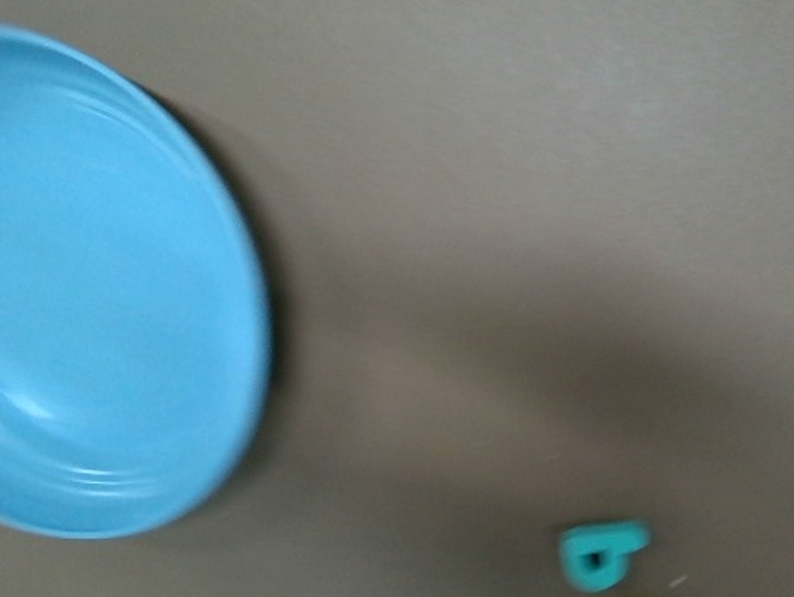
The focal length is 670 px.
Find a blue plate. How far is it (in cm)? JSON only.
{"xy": [95, 313], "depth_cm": 27.3}
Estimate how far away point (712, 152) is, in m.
0.23
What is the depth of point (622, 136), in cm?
22.9
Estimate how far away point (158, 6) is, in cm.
24.3
